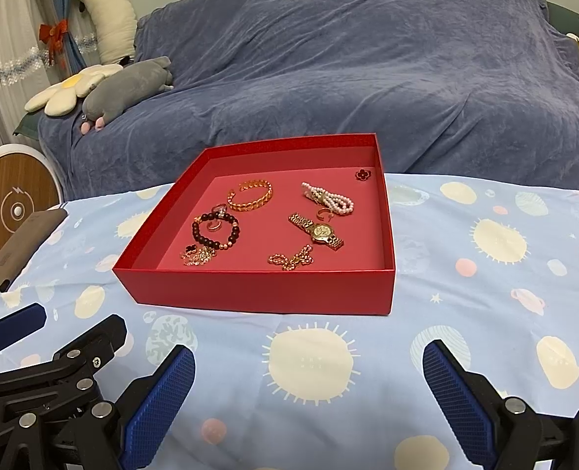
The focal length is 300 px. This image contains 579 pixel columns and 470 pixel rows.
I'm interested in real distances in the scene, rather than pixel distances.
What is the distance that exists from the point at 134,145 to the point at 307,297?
3.058 feet

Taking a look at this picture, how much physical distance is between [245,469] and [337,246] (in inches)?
8.08

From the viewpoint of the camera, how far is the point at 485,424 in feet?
0.18

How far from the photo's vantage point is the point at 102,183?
3.245ft

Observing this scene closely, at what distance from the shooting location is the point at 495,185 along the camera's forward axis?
0.33 meters

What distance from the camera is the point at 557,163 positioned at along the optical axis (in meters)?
0.60

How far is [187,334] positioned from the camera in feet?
0.77

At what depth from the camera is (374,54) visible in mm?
922

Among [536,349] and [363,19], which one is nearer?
[536,349]

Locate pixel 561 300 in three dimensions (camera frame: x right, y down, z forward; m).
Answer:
(0.244, 0.053, 0.186)

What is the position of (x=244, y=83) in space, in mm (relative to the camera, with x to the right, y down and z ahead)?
(-164, -542, 980)

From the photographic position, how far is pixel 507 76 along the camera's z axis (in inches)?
28.63

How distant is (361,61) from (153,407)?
1.12 m

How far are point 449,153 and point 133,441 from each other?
83.0cm

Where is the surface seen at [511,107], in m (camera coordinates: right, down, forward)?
(0.597, -0.368, 0.613)

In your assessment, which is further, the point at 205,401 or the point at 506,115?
the point at 506,115

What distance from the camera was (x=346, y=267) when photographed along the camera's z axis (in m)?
0.26

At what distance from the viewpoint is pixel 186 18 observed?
3.826 feet

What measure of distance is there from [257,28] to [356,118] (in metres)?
0.68

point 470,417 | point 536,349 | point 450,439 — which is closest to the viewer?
point 470,417

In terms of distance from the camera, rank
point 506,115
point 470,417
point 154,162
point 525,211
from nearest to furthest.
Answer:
point 470,417 → point 525,211 → point 506,115 → point 154,162

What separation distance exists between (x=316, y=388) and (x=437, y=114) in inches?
28.85

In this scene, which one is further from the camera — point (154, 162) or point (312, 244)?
point (154, 162)
